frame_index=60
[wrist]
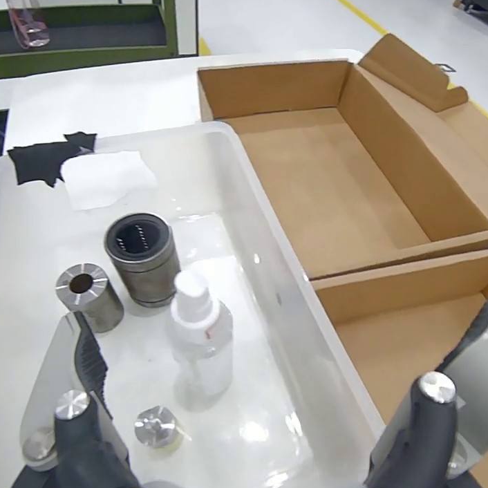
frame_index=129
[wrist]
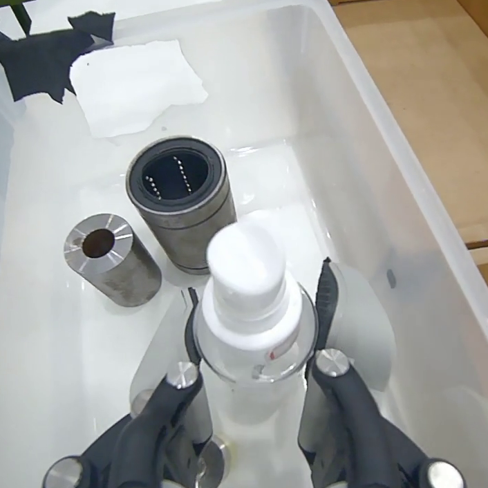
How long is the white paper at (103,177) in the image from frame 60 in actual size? ~2.8 inches
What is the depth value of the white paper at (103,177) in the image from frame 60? ~11.2 inches
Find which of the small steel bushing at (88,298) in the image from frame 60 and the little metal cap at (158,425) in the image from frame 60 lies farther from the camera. the small steel bushing
